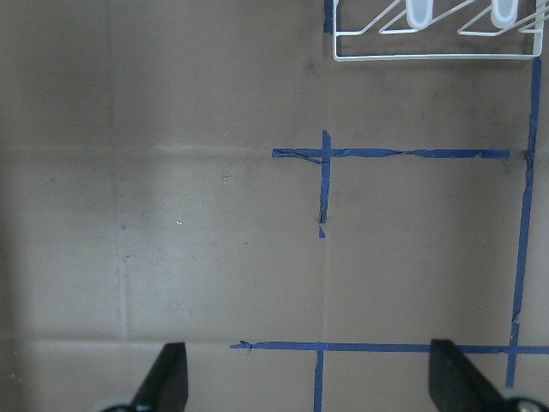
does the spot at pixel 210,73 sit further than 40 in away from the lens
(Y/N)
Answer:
N
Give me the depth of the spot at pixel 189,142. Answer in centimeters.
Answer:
approximately 47.4 cm
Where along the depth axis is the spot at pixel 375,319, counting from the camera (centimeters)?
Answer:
approximately 49.6 cm
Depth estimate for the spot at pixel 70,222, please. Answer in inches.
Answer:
approximately 19.3 in
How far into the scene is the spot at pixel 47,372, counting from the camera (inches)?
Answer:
approximately 20.4 in
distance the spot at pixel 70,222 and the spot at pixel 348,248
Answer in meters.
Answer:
approximately 0.342 m
